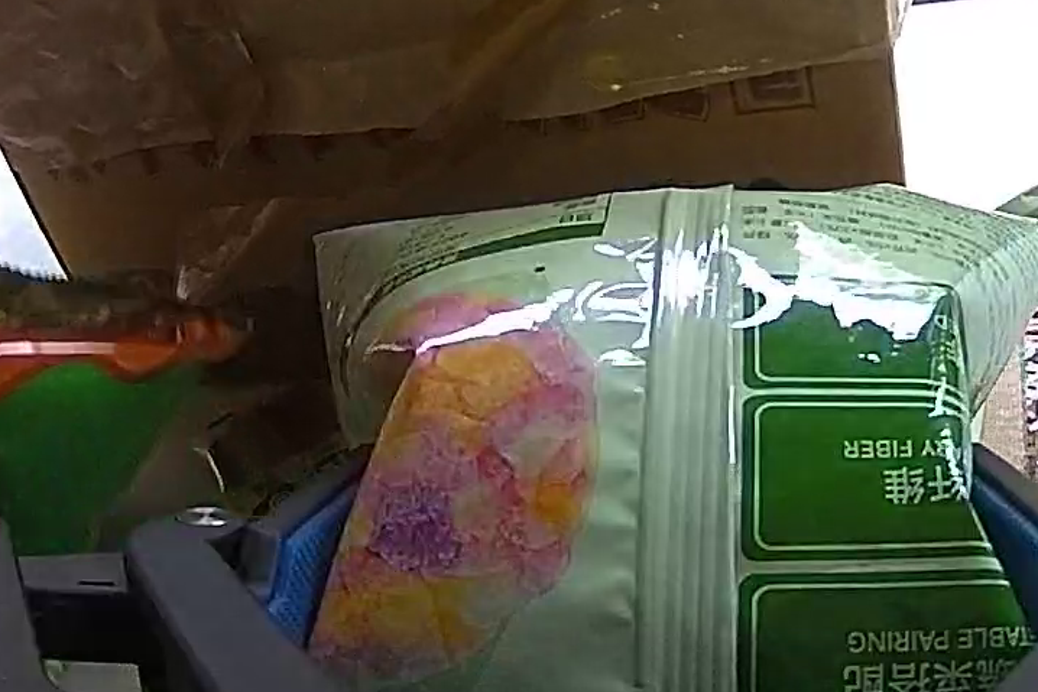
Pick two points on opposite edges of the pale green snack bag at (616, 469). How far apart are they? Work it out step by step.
True size ≈ 6.2 cm
Edges: (369, 467), (969, 473)
Apparent size = √((969 - 369)² + (473 - 467)²) = 600 px
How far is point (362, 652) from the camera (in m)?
0.095
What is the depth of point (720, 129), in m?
0.271
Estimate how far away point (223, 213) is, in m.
0.311
